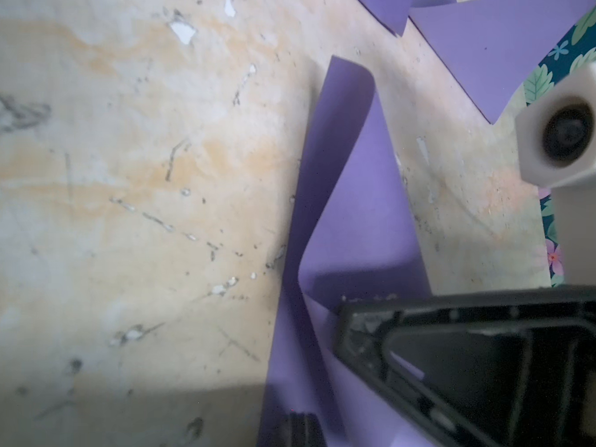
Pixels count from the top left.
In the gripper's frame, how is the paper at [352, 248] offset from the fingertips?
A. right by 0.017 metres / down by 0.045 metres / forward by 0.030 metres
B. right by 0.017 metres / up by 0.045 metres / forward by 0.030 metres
B. right by 0.017 metres / up by 0.045 metres / forward by 0.030 metres
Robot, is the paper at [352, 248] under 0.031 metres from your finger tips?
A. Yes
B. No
B. No
